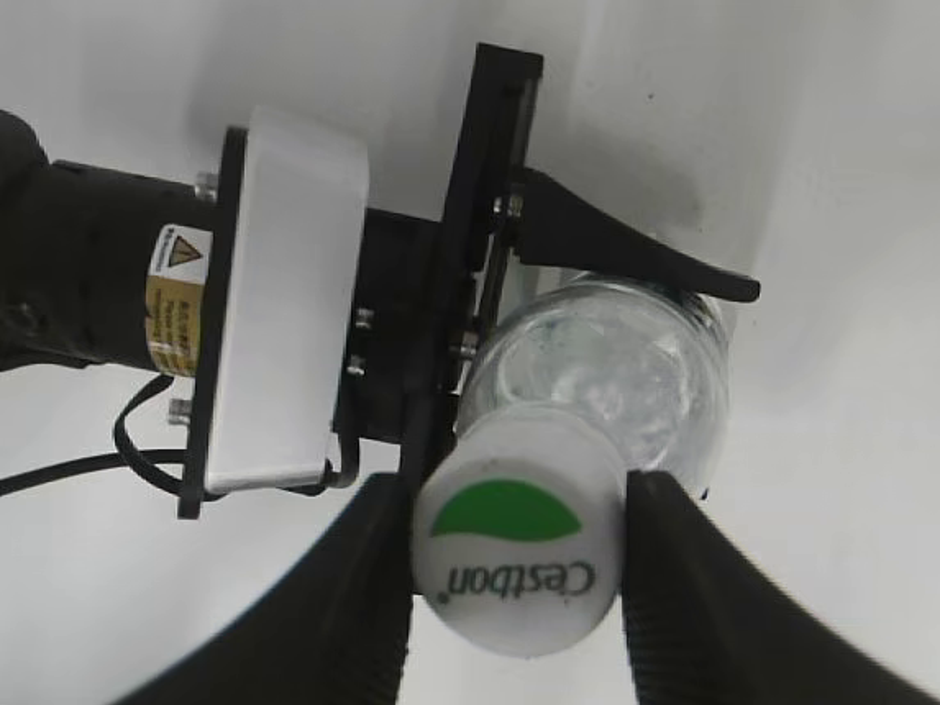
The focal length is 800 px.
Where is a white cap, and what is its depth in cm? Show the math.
Pixel: (519, 515)
Endpoints: (513, 654), (523, 405)
Size in pixels = √((523 − 513)² + (654 − 405)²) = 249 px
Physical size ≈ 3.4 cm
Distance = focal length × physical size / size in pixels = 800 × 3.4 / 249 = 10.9 cm
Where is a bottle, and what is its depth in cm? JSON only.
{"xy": [599, 384], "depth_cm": 16.0}
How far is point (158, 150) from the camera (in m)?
0.30
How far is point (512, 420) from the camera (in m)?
0.11
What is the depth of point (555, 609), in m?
0.10
